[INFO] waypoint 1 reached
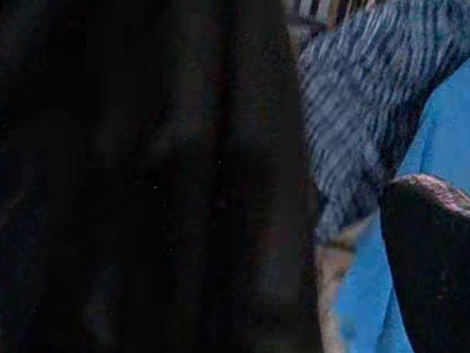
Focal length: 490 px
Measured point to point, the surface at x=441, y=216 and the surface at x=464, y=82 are 48.1 cm apart.
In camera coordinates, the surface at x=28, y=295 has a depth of 7.8 cm.
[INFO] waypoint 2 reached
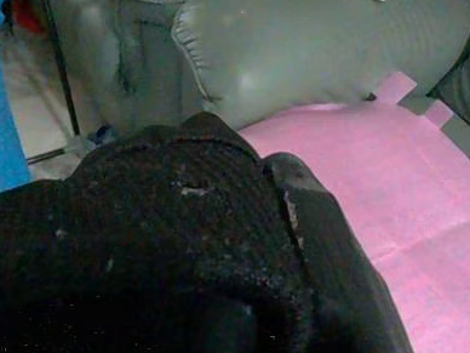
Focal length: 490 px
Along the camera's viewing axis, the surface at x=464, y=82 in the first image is 51.1 cm out.
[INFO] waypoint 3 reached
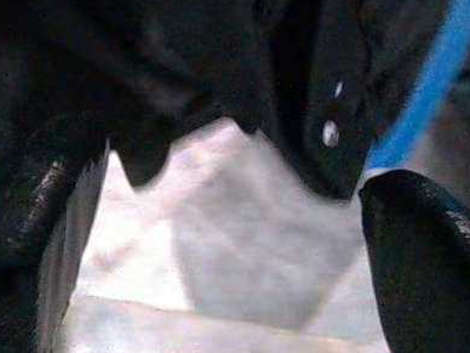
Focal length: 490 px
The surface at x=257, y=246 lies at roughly 80.6 cm from the camera.
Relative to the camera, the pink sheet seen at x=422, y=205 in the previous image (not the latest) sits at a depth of 63.6 cm.
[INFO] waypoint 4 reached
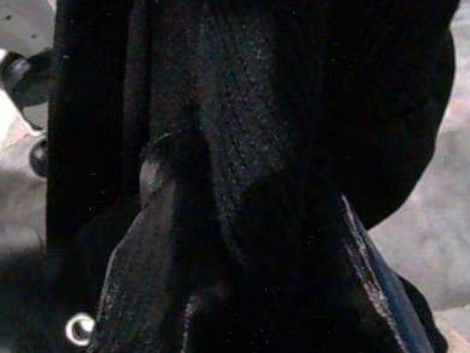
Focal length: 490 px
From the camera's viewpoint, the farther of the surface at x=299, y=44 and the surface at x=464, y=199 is the surface at x=464, y=199.
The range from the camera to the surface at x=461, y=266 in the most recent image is 79.0 cm.
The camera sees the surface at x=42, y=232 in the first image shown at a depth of 8.1 cm.
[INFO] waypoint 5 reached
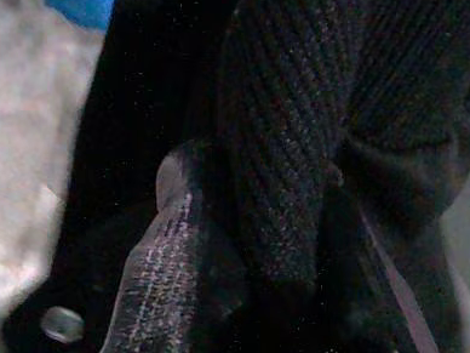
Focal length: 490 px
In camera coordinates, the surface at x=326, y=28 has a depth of 6.0 cm.
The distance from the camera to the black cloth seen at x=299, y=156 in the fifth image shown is 6.1 cm.
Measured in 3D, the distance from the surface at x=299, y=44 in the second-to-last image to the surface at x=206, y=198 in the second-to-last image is 2.2 cm.
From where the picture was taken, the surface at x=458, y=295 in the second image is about 55.1 cm away.
